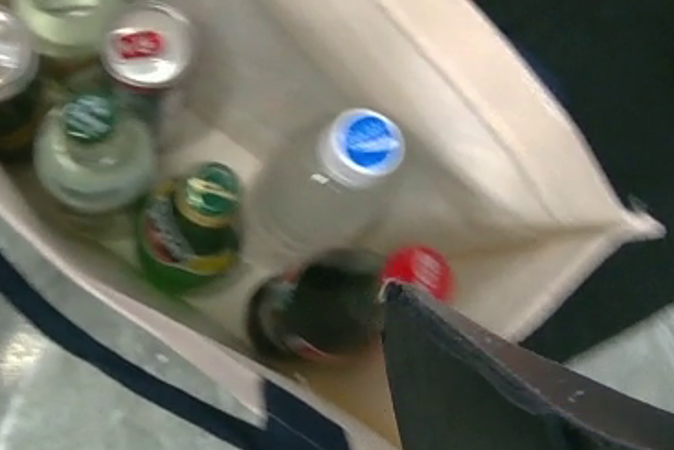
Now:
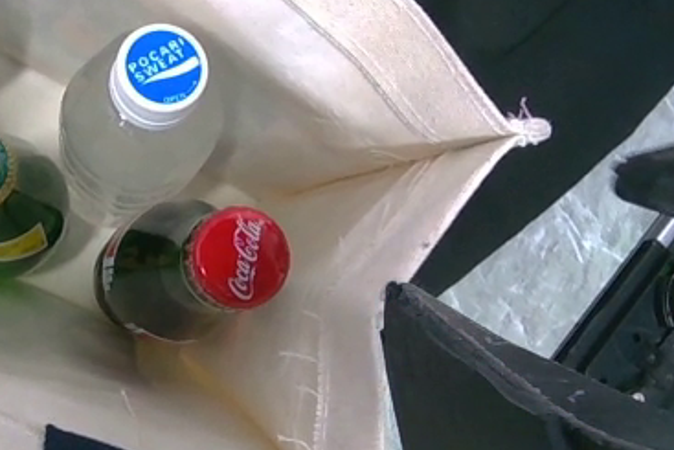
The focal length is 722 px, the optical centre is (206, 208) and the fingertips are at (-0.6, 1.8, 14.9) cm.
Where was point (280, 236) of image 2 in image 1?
[448, 275]
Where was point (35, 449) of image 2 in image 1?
[260, 391]
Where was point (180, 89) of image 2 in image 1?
[380, 160]
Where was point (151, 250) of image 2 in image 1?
[330, 277]
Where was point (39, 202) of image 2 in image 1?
[233, 233]
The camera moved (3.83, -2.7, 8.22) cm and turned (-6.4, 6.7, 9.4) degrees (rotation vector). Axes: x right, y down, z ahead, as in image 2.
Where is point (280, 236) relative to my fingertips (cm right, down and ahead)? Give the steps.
Same point in image 1: (448, 275)
Lens distortion: small
Without the rotation = (448, 275) rotated by (6.4, -6.7, -9.4) degrees = (358, 161)
Shift in x = 358 − 280 = 78 px
Pixels from centre = 358 − 206 = 152 px
Depth = (focal length × move right − pixels from centre × move ahead) / shift = (722 × 3.83 − 152 × 8.22) / 78 = (2765.26 − 1249.44) / 78 = 1515.82 / 78 = 19.4 cm
Right of the camera = (x − centre x) × depth / focal length = (280 − 206) × 19.4 / 722 = 2.0 cm
Down from the camera = (y − centre y) × depth / focal length = (236 − 208) × 19.4 / 722 = 0.8 cm
From the fingertips = (right, down, depth) − fingertips = (2.0, 0.8, 19.4) − (-0.6, 1.8, 14.9) = (2.6, -1.0, 4.5) cm
Would closing now pinch that exact spot? no
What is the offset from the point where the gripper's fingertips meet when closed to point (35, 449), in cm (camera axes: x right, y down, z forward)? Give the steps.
Same point in image 1: (260, 391)
Lens distortion: small
Without the rotation = (260, 391) rotated by (6.4, -6.7, -9.4) degrees = (197, 303)
Shift in x = 197 − 35 = 162 px
Pixels from centre = 197 − 206 = -9 px
Depth = (focal length × move right − pixels from centre × move ahead) / shift = (722 × 3.83 − (-9) × 8.22) / 162 = (2765.26 − (-73.98)) / 162 = 2839.24 / 162 = 17.5 cm
Right of the camera = (x − centre x) × depth / focal length = (35 − 206) × 17.5 / 722 = -4.1 cm
Down from the camera = (y − centre y) × depth / focal length = (449 − 208) × 17.5 / 722 = 5.8 cm
From the fingertips = (right, down, depth) − fingertips = (-4.1, 5.8, 17.5) − (-0.6, 1.8, 14.9) = (-3.5, 4.0, 2.6) cm
Would closing now pinch that exact spot? no
